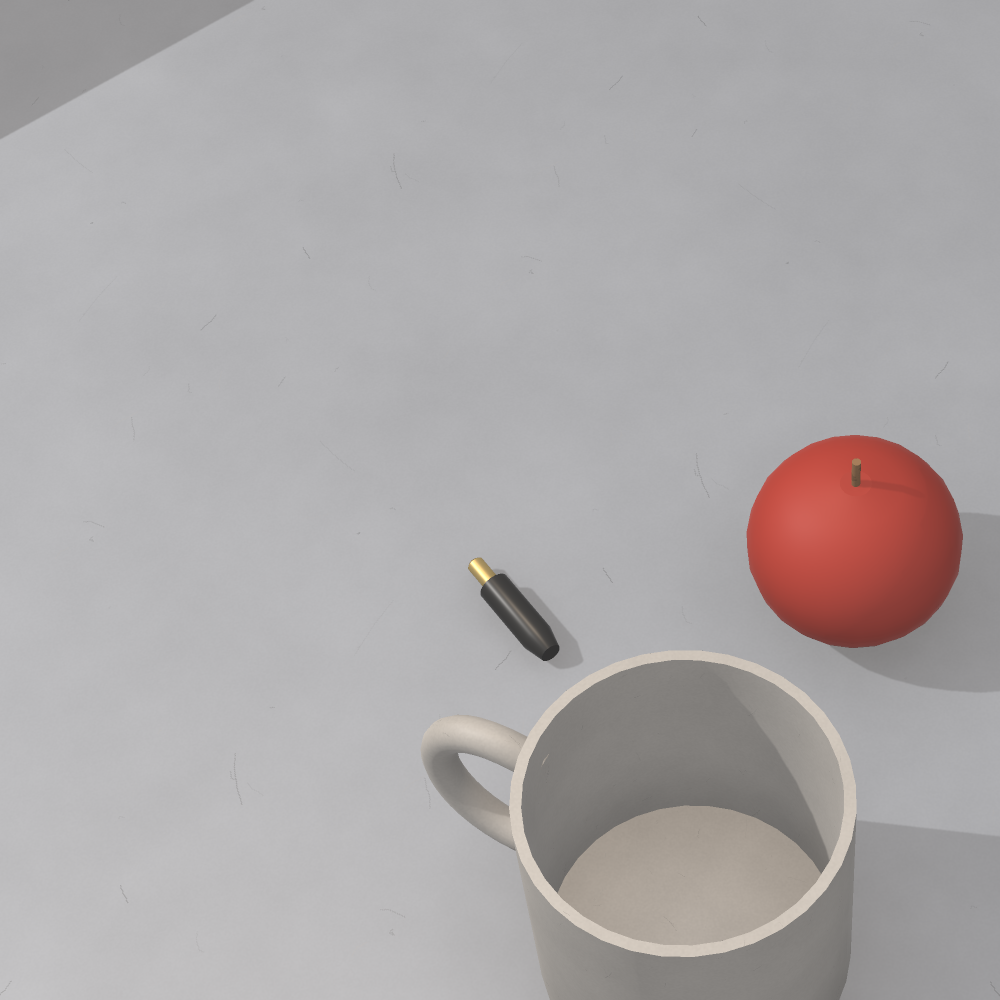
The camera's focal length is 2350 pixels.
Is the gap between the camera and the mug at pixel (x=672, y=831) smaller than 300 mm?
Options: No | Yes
No
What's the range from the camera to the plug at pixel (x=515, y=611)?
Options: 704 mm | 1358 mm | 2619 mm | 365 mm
704 mm
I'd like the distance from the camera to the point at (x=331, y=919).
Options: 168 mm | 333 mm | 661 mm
661 mm
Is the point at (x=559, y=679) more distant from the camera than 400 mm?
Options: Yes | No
Yes
